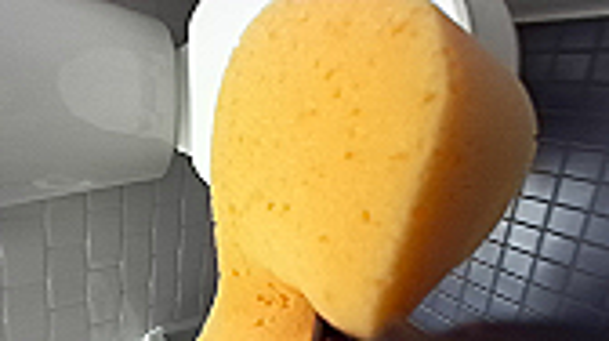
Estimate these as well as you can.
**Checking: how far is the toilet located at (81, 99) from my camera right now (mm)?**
550 millimeters or so.

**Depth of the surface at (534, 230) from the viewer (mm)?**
585 millimeters or so.

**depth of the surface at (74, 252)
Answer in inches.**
Roughly 30.2 inches from the viewpoint.

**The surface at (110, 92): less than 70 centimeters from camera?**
yes

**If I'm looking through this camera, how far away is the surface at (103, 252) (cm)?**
81.1 centimeters from the camera.

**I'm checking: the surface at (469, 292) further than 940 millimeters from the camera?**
no

